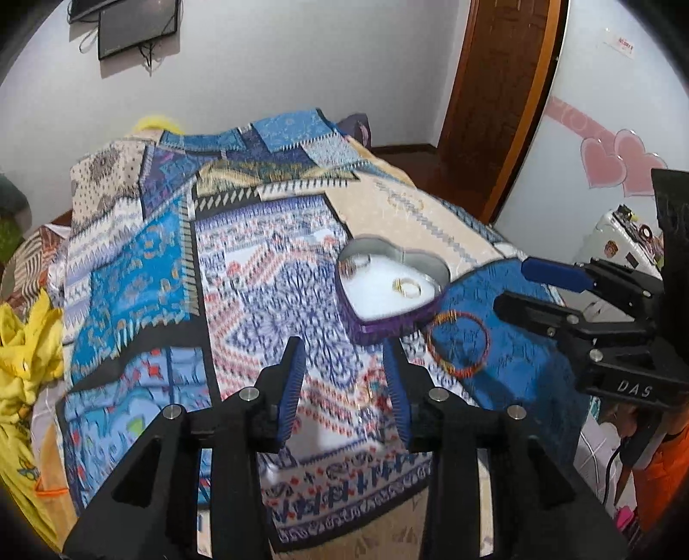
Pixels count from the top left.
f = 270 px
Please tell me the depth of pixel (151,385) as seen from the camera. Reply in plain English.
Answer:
Roughly 13.0 cm from the viewpoint.
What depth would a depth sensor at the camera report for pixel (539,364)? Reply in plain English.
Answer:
About 18.5 cm from the camera.
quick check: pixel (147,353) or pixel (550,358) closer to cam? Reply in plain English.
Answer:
Closer: pixel (147,353)
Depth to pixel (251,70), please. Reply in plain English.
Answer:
Roughly 97.8 cm from the viewpoint.
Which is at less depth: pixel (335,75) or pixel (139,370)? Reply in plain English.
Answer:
It's pixel (139,370).
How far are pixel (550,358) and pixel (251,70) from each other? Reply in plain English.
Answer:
roughly 153.2 cm
